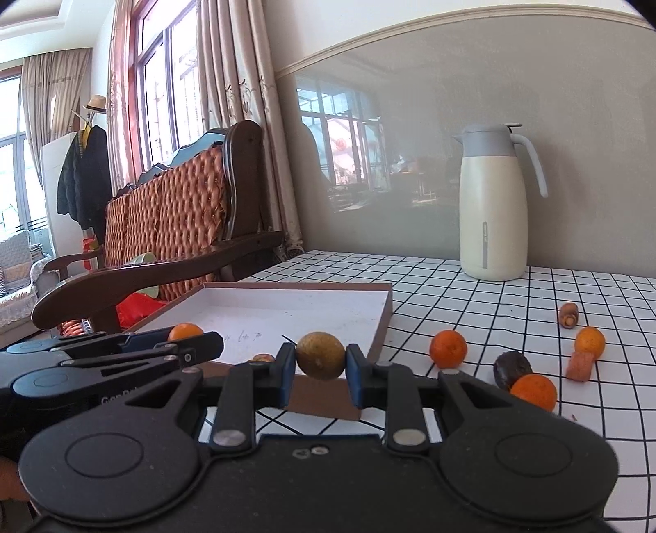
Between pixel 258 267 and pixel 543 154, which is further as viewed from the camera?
pixel 258 267

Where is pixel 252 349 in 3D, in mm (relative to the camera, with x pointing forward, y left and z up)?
(380, 88, -90)

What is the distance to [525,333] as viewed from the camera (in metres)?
0.314

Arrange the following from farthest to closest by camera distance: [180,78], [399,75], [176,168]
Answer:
[180,78] > [176,168] > [399,75]

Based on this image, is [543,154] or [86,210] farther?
[86,210]

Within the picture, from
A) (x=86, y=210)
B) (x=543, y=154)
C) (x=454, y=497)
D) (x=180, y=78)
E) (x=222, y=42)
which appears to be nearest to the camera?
(x=454, y=497)

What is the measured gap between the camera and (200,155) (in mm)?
853

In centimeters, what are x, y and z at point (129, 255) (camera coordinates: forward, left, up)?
(131.1, 95.0, 11.5)

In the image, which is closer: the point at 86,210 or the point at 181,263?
the point at 181,263

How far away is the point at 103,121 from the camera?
172.5 centimetres

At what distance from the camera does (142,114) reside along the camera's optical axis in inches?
65.91

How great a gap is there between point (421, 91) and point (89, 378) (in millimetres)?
729

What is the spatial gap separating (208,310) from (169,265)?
17.1 cm

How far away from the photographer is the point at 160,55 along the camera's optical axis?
4.593ft

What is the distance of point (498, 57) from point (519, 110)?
0.415ft

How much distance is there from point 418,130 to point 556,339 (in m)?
0.519

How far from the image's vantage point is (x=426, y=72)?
1.764 feet

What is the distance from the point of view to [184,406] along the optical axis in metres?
0.068

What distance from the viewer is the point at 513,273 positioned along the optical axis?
45.9cm

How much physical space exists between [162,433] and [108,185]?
8.140 ft

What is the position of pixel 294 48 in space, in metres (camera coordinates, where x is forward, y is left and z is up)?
(0.727, 0.079, 0.691)

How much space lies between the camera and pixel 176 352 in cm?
15.9

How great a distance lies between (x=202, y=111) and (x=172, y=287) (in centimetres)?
62.3
